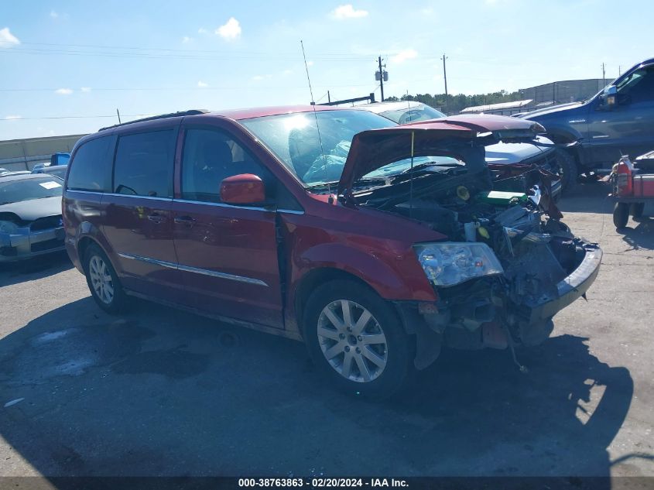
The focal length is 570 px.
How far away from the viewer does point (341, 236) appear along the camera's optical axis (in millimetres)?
3729

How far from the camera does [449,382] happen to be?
13.1 ft

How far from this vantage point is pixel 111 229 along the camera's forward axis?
19.0 ft

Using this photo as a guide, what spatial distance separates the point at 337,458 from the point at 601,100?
29.2 feet

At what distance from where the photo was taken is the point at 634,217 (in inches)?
314

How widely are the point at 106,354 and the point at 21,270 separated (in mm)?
5391

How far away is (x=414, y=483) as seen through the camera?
2949 millimetres

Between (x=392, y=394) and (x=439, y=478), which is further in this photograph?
(x=392, y=394)

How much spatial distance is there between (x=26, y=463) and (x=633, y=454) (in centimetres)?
357

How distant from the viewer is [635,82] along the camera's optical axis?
953 centimetres

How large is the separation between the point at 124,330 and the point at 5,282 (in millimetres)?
4197

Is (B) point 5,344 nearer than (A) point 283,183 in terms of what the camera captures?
No

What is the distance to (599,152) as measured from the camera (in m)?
9.91

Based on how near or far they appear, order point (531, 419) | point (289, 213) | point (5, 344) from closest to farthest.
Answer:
point (531, 419), point (289, 213), point (5, 344)

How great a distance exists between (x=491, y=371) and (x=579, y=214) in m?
5.66

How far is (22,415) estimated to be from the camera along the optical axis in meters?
4.21

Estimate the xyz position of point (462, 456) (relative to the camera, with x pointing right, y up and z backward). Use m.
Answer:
(0.75, -1.17, -3.13)

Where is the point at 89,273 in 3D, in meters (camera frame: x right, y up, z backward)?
(-2.75, -0.33, -6.55)

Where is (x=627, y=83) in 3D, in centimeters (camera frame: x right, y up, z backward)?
(511, 275, -962)

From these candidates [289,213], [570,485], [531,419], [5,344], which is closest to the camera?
[570,485]

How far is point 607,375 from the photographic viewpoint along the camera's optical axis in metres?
3.87

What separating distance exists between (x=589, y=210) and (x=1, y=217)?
31.5 ft
